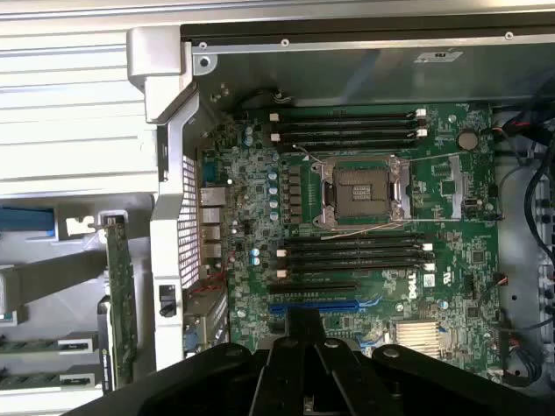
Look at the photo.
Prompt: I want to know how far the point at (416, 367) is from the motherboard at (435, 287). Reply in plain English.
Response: That's roughly 296 mm.

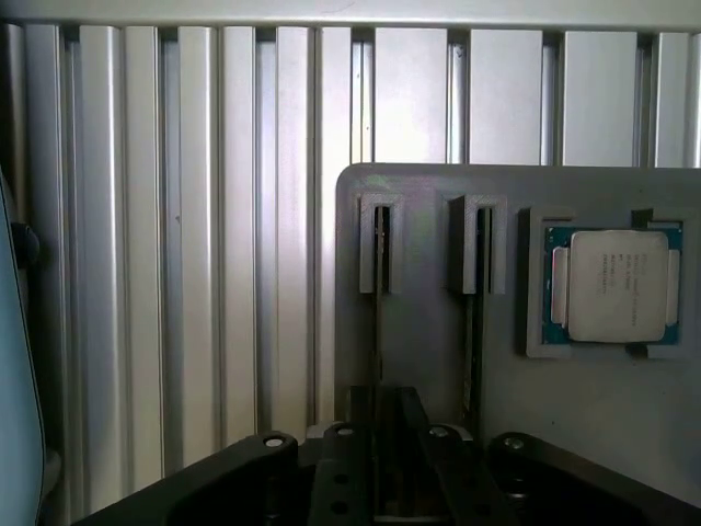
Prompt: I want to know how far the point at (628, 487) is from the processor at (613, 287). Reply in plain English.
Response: That's roughly 99 mm.

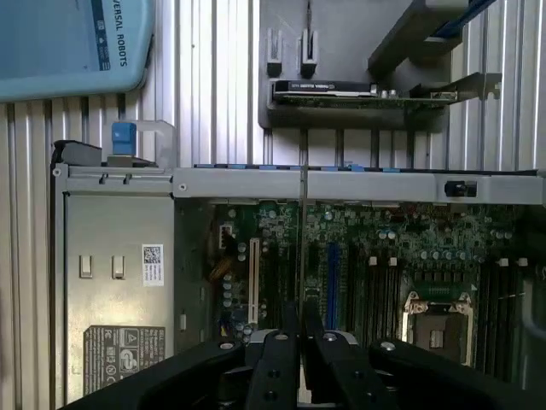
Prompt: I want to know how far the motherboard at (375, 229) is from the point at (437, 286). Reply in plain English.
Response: That's roughly 91 mm.

